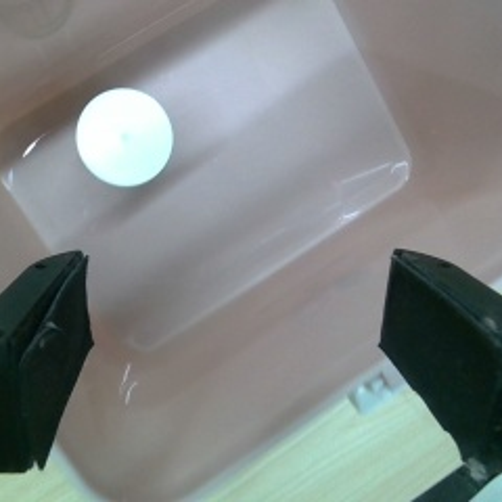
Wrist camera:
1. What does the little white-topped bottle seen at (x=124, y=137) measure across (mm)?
about 39 millimetres
